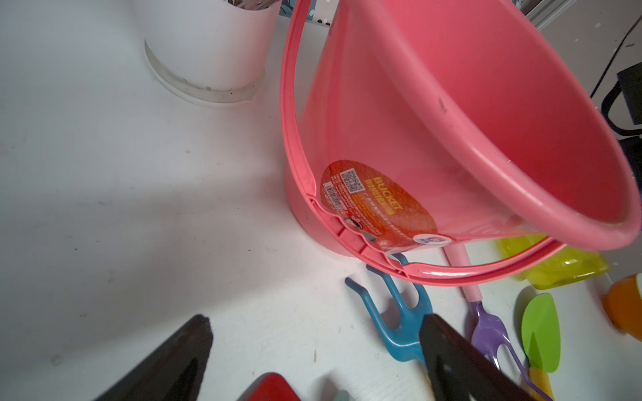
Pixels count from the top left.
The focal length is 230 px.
Question: Gripper tips nearest to the blue fork at pixel <407, 334> or the bucket at pixel <382, 121>?
(1) the blue fork
(2) the bucket
Answer: (2)

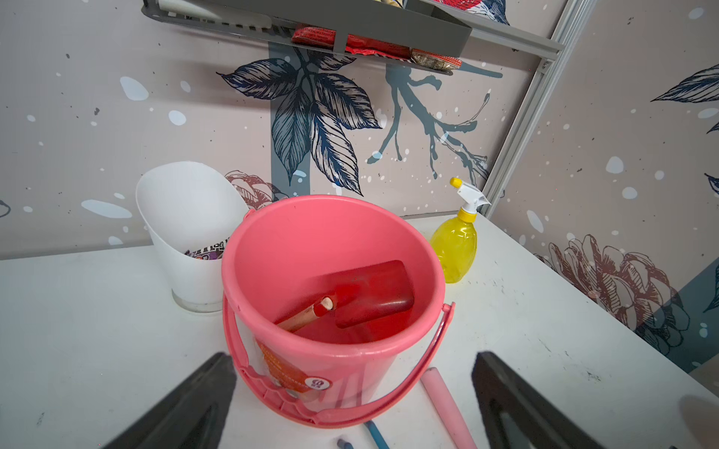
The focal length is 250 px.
Question: Gripper tips nearest to the red shovel at pixel <369, 296> or the pink bucket at pixel <272, 241>?
(1) the pink bucket
(2) the red shovel
Answer: (2)

